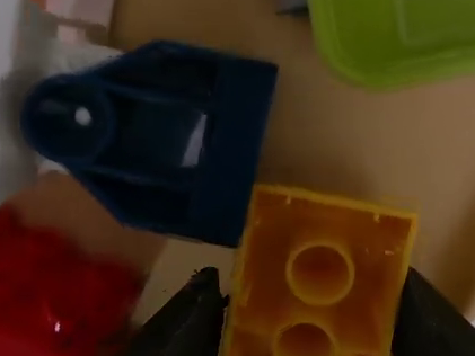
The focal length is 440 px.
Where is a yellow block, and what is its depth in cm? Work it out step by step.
Pixel: (360, 332)
Endpoints: (234, 288), (394, 320)
Size in pixels = √((394 − 234)² + (320 − 288)²) = 163 px
Physical size ≈ 3.1 cm
Depth = focal length × physical size / size in pixels = 440 × 3.1 / 163 = 8.4 cm
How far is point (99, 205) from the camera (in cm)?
10.9
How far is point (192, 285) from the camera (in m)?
0.082
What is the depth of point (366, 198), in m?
0.104
